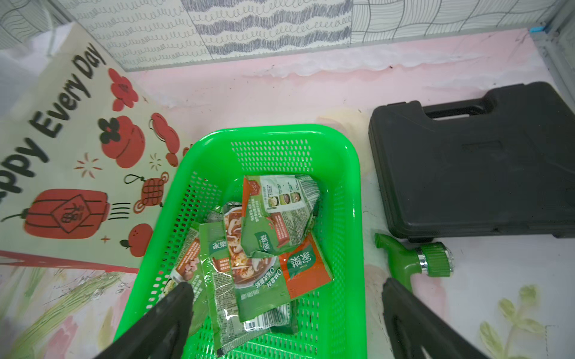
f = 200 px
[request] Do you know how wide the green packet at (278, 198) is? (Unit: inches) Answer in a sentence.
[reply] Measured across, the green packet at (278, 198) comes to 4.1 in.
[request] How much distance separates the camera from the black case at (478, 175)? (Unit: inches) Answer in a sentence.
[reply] The black case at (478, 175) sits 9.6 in from the camera.
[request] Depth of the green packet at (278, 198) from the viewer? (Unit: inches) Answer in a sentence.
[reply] The distance between the lens and the green packet at (278, 198) is 12.3 in.
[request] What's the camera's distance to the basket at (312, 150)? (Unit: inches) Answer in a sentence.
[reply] The basket at (312, 150) lies at roughly 12.4 in from the camera.
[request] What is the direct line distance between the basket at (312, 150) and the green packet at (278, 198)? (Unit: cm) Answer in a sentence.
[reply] The distance of the basket at (312, 150) from the green packet at (278, 198) is about 8.8 cm.
